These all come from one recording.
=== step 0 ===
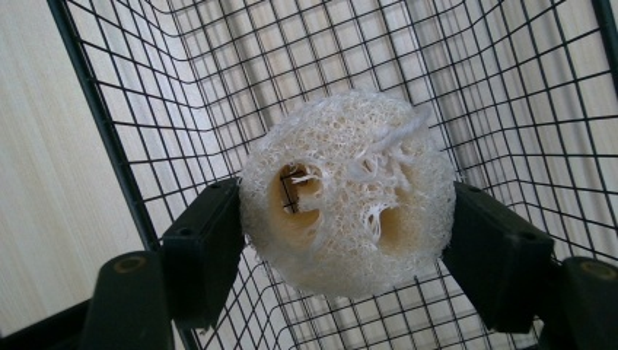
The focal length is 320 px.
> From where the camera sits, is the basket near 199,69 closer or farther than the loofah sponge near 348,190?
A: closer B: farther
B
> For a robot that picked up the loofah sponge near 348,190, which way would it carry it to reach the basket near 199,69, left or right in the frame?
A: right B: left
B
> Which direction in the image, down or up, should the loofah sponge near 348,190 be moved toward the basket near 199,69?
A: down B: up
B
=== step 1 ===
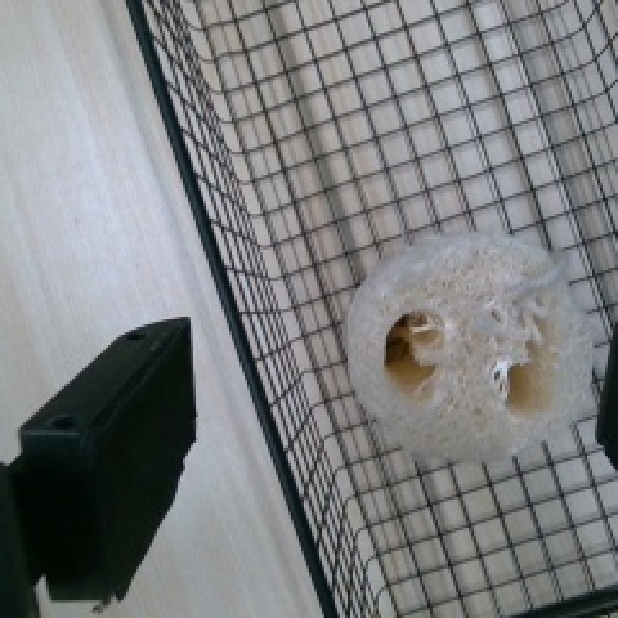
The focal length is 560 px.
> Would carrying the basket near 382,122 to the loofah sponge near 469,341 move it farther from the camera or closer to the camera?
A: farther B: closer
B
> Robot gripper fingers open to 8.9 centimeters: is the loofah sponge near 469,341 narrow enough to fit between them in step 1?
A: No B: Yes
B
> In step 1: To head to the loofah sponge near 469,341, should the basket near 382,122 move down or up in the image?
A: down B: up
A
